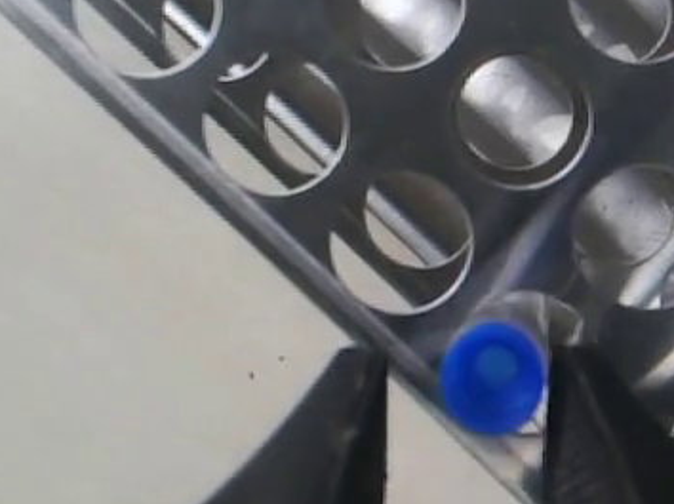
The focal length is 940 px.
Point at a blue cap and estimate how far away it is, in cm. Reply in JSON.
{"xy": [495, 369], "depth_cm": 10.0}
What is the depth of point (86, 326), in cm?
23.3
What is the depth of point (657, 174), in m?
0.142
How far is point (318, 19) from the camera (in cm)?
14.1
